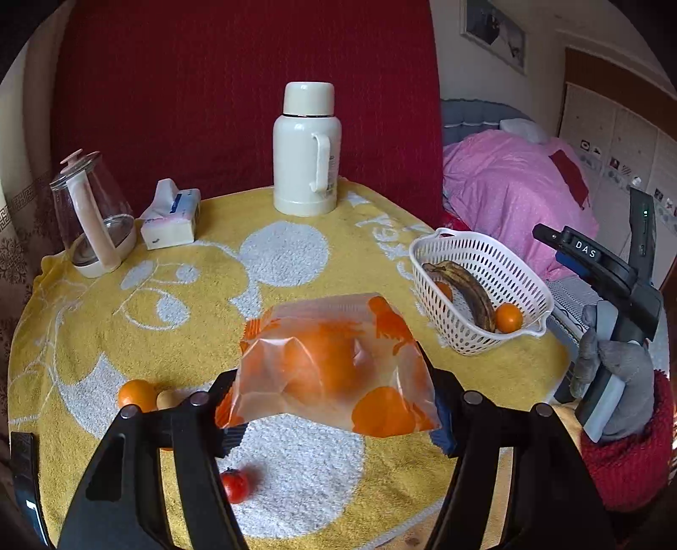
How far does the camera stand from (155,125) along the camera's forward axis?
0.625 metres

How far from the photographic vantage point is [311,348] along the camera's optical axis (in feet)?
0.250

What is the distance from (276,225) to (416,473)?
398 mm

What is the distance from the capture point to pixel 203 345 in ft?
0.808

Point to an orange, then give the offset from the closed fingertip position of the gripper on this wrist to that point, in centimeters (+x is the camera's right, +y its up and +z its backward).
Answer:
[136, 394], offset (-17.5, -6.7, -3.2)

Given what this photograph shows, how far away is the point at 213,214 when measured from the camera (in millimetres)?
446

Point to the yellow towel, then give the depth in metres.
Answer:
(295, 492), 0.150 metres

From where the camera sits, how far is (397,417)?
7.0 centimetres

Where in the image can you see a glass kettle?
[91,211]

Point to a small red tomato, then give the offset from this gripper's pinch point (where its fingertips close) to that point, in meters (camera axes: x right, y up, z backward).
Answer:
[235, 485], offset (-0.072, -0.114, -0.003)

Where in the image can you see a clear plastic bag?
[334, 360]

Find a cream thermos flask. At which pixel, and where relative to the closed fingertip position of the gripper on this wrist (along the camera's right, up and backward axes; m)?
(307, 152), offset (-0.046, 0.239, -0.254)

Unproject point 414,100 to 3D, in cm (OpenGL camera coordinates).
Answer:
(36.2, 82.6, -96.2)

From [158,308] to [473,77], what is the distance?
6.933 ft

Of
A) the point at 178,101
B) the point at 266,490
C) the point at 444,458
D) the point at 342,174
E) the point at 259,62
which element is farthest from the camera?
the point at 342,174

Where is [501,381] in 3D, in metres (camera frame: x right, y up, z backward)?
(0.181, -0.112, -0.227)

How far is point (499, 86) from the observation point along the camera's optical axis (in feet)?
4.440

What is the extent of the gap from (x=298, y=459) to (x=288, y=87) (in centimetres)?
49.2

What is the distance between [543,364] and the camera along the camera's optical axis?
240 mm

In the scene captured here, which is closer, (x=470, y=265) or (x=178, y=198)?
(x=470, y=265)

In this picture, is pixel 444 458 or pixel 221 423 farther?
pixel 444 458

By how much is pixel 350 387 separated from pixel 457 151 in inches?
63.16

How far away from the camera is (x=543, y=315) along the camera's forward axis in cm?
21.2
